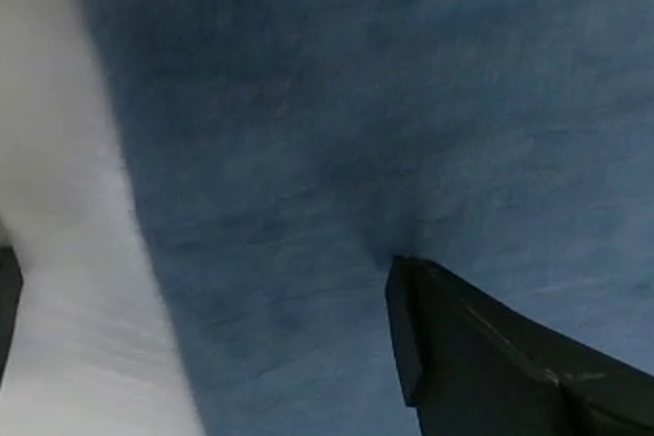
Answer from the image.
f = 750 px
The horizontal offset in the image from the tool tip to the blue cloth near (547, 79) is 6.5 cm to the right.
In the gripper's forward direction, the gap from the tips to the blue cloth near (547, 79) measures 2.1 cm.
